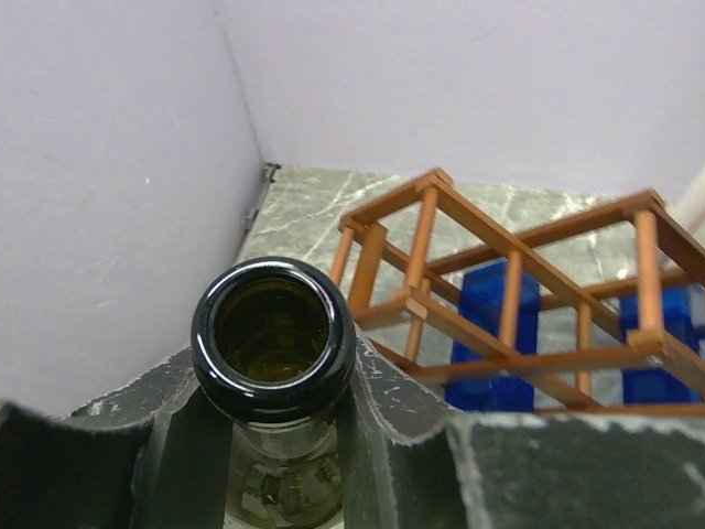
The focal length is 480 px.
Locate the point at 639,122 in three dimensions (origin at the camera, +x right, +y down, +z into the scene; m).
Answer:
(0.328, -0.163, 0.574)

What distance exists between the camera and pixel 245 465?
0.477ft

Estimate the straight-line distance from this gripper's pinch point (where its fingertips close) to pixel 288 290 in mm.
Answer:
36

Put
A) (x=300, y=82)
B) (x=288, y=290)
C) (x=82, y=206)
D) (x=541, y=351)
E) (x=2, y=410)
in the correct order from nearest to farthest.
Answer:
(x=2, y=410) → (x=288, y=290) → (x=82, y=206) → (x=541, y=351) → (x=300, y=82)

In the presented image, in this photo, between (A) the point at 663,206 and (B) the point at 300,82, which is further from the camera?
(B) the point at 300,82

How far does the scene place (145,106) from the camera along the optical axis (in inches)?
18.12

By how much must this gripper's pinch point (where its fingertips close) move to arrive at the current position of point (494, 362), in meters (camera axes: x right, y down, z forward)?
(0.130, 0.058, 0.237)

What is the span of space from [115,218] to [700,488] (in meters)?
0.478

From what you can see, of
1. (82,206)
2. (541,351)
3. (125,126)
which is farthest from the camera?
(541,351)

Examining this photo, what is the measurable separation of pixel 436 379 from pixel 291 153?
0.447 meters

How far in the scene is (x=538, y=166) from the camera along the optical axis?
0.656m

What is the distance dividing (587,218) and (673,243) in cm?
6.6

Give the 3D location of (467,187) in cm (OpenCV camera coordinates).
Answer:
(16.1, -10.9, 69.1)

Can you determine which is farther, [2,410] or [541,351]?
[541,351]

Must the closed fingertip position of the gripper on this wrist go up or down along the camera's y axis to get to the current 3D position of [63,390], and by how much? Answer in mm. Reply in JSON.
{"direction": "down", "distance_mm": 93}

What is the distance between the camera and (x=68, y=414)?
0.406 meters

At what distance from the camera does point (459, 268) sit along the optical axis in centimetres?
49.4

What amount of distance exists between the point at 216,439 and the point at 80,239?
37.3 cm

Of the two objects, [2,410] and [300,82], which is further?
[300,82]

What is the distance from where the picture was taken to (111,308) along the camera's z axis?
44.8cm

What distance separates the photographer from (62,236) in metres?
0.375

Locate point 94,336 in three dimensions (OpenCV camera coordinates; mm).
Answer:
(-244, 68, 427)

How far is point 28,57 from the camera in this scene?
324mm

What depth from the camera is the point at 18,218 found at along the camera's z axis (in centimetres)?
33.1

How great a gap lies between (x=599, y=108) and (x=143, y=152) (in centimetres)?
51.0

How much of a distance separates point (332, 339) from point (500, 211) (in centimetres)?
60.0

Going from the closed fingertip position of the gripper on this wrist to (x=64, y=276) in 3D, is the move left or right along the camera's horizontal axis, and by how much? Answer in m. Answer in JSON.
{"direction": "left", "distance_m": 0.225}
